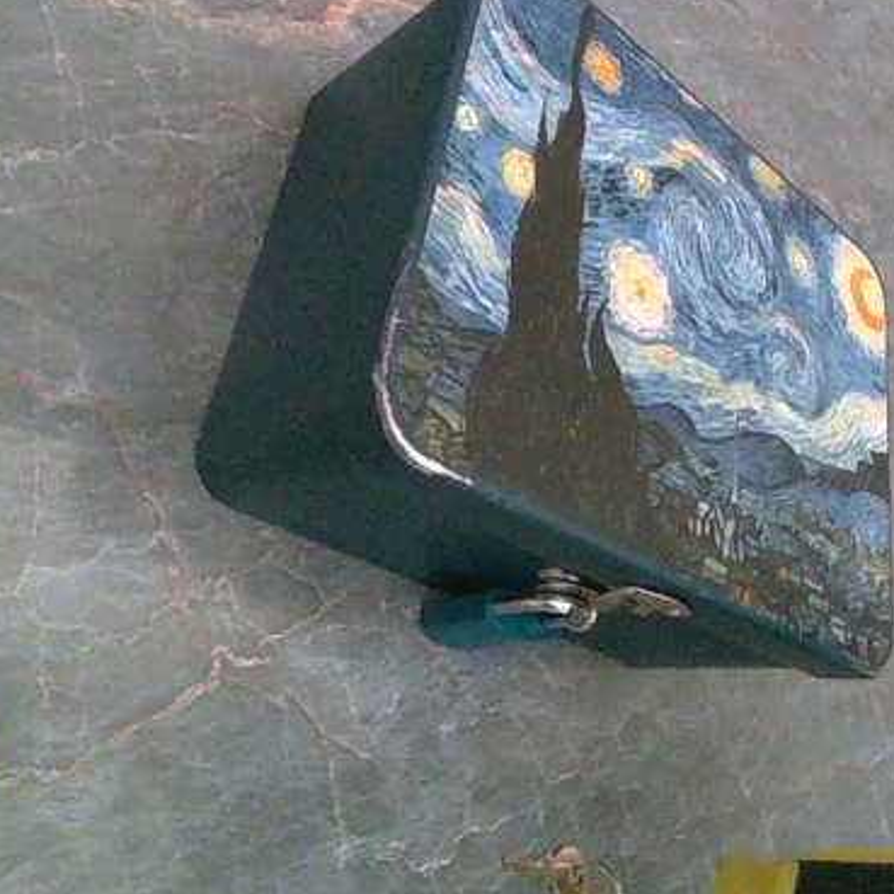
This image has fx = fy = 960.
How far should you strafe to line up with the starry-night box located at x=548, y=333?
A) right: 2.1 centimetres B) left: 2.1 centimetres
A)
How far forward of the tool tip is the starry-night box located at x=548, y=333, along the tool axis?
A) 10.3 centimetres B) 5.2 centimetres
A)
